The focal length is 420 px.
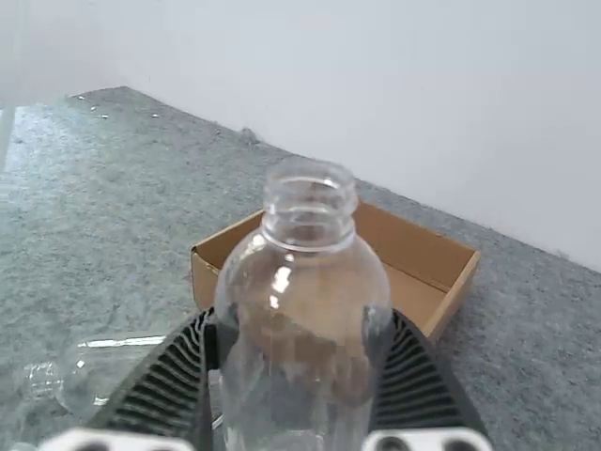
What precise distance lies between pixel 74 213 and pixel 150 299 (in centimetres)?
15.3

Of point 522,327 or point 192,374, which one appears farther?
point 522,327

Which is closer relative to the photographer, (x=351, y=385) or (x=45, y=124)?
(x=351, y=385)

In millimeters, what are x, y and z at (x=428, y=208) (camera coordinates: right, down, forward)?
(142, -21, 503)

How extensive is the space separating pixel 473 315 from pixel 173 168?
1.175 ft

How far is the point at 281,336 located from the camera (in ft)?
0.330

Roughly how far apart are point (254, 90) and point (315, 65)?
103 mm

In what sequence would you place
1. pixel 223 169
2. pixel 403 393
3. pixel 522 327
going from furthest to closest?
pixel 223 169 → pixel 522 327 → pixel 403 393

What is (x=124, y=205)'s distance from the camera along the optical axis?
43.0cm

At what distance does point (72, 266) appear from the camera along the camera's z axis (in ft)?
1.129

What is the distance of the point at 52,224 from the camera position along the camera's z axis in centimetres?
39.0

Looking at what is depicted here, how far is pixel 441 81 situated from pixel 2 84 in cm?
91.8

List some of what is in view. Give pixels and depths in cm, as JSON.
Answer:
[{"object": "bottle", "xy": [305, 272], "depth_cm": 10.0}]

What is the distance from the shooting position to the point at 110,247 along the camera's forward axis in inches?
14.61

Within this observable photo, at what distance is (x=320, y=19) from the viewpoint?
0.474 m

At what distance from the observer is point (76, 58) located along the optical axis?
722mm

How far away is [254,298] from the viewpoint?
102 millimetres

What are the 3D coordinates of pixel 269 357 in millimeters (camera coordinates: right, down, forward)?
(-10, 32, 104)
